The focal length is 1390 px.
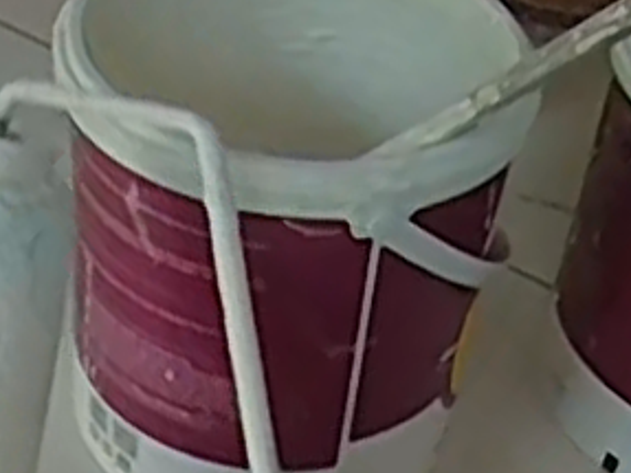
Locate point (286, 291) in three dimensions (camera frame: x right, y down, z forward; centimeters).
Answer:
(-1.0, 2.0, 50.1)

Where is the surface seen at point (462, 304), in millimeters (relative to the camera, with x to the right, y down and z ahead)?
(59, 27, 552)

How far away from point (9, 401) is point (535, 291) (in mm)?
383

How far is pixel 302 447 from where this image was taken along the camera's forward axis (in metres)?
0.558

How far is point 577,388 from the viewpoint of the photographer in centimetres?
63.8

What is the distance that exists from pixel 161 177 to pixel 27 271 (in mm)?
80

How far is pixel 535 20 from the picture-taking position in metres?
0.919

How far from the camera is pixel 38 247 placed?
0.404m

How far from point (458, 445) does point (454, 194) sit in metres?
0.162

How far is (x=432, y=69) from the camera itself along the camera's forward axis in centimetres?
62.0

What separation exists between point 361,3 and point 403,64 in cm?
3.6

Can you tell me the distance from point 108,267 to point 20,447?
125mm

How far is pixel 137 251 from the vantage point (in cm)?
51.1

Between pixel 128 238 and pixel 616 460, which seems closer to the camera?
pixel 128 238

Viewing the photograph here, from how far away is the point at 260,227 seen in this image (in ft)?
1.565

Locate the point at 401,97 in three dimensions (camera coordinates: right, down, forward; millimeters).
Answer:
(39, -64, 638)

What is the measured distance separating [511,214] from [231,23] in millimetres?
273

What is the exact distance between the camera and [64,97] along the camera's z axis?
412mm

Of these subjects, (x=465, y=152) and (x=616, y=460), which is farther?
(x=616, y=460)

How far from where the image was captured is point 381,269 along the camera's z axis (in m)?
0.494
